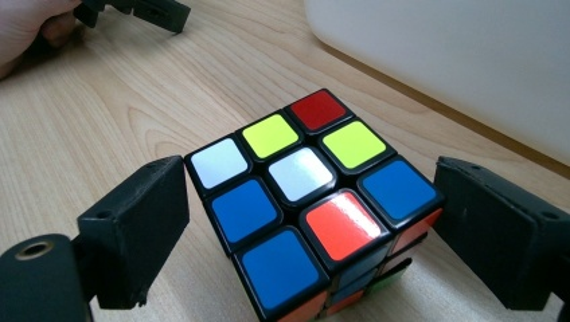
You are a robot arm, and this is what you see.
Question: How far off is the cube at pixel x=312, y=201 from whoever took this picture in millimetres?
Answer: 69

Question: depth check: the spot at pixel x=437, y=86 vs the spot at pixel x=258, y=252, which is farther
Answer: spot at pixel x=437, y=86

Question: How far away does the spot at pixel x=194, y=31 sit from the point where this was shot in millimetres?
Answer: 254

